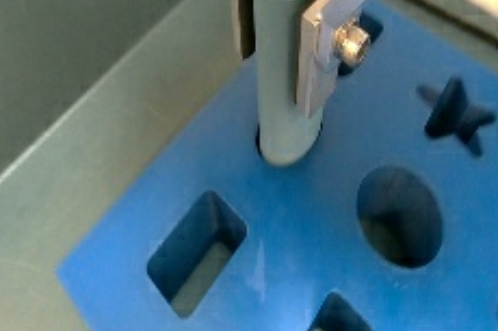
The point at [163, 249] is 1.8 in above the table.
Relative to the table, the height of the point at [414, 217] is 1.1 in.
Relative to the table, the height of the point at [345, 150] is 2.0 in.
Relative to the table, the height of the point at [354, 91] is 2.0 in.
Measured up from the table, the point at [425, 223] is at 1.4 in.
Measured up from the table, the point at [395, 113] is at 2.0 in.
